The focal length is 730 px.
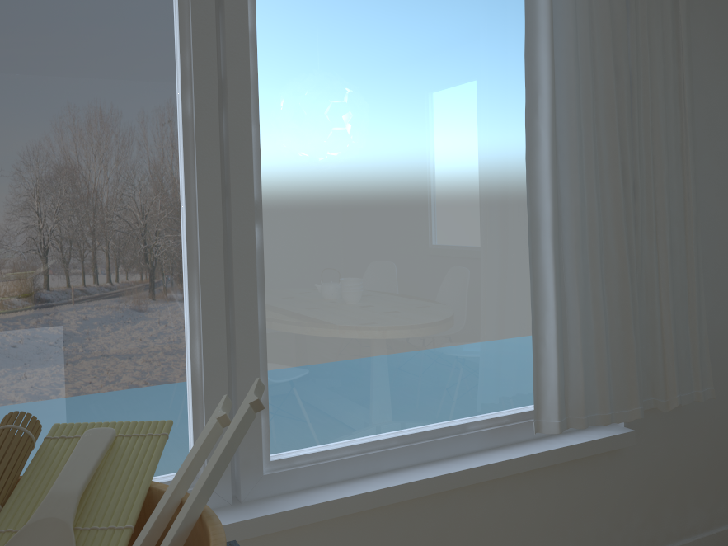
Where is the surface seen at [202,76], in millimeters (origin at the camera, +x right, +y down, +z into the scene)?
(-420, -511, 1874)

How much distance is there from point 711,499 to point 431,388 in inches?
51.0

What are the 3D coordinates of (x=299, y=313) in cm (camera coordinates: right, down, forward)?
(-18, 11, 208)

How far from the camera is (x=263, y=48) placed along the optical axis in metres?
1.98

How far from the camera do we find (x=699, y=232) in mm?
2588

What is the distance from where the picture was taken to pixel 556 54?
228 centimetres

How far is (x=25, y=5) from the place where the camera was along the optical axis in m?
1.71

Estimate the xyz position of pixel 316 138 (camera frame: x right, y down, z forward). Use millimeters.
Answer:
(-137, -385, 2065)

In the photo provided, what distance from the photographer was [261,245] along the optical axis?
2.00 metres

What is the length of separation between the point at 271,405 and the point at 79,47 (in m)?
1.06

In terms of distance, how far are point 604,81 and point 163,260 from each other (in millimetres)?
1482

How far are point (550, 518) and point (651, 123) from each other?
1360 mm

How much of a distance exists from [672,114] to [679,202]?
308mm

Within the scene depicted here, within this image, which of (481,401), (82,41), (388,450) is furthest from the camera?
(481,401)

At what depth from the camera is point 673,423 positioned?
2.67 metres

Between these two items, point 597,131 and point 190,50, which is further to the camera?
point 597,131

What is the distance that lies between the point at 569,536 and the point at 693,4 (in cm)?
193

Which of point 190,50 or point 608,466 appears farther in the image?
point 608,466

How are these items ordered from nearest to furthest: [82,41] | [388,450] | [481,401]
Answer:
[82,41]
[388,450]
[481,401]

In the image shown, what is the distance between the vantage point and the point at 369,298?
85.7 inches

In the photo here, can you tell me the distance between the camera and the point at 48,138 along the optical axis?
175 cm

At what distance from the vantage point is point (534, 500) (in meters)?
2.39
